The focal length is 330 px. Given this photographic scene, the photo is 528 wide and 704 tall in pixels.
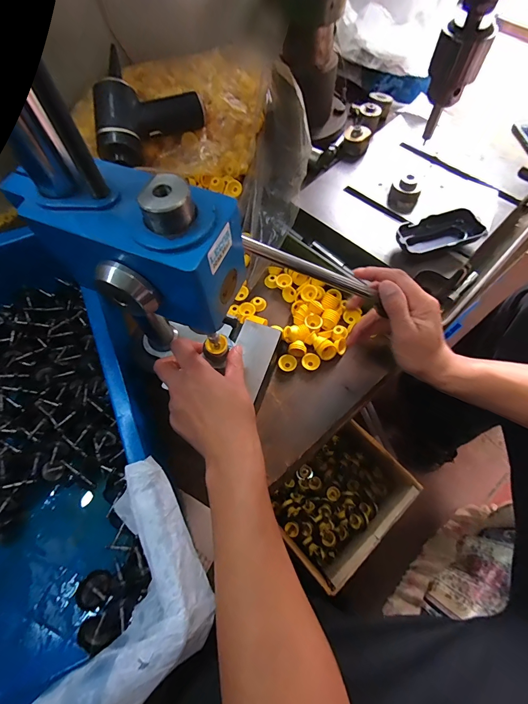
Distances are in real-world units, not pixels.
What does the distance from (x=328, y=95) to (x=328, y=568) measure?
78.2 cm

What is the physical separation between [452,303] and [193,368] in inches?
14.09

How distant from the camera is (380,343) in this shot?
1.513 feet

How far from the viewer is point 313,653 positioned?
0.228 metres

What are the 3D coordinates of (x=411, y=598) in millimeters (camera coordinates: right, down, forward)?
(258, 430, 580)

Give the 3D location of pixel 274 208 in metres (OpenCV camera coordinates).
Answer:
(0.017, -0.222, 0.515)

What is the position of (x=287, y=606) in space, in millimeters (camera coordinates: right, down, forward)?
(17, 183, 238)

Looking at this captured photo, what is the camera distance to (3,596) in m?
0.342

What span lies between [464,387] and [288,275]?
0.284 meters

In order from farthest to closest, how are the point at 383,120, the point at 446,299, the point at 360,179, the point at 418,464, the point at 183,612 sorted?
1. the point at 418,464
2. the point at 383,120
3. the point at 360,179
4. the point at 446,299
5. the point at 183,612

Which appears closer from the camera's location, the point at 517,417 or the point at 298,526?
the point at 517,417

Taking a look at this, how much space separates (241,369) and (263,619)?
21.0 cm

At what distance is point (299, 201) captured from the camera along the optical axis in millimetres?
491

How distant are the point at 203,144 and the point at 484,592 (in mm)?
737

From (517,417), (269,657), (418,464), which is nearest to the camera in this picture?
(269,657)

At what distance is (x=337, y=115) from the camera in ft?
1.813

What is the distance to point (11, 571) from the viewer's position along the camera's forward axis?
0.351m

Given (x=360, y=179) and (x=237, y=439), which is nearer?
(x=237, y=439)

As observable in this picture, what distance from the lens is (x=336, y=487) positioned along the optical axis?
64.0 cm

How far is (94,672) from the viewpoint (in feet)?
0.755

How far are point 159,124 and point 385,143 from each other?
0.359 metres

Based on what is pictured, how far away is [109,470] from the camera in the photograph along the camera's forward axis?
14.81 inches

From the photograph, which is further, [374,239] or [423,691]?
[374,239]
